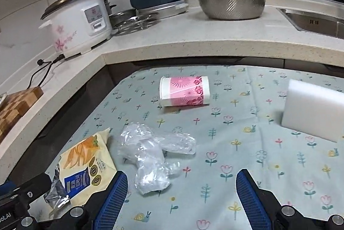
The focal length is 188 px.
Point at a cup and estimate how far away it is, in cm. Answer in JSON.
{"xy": [185, 95], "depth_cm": 31.1}
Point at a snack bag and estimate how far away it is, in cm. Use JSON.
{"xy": [83, 168], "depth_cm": 23.9}
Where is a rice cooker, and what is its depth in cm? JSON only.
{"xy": [78, 19], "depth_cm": 47.0}
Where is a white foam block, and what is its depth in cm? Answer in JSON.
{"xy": [316, 113], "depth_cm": 20.7}
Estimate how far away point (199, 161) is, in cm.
24.7
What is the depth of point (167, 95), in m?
0.309
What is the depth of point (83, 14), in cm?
47.1
